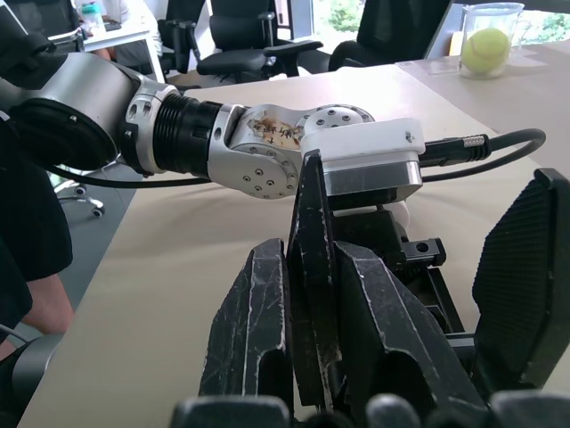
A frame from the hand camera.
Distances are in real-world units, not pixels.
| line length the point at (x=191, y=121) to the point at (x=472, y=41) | 49 centimetres. |
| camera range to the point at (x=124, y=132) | 24 centimetres. |
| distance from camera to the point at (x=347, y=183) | 13 centimetres. |
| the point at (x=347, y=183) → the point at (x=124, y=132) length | 18 centimetres. |
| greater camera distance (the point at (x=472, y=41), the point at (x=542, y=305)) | The point at (x=472, y=41). |
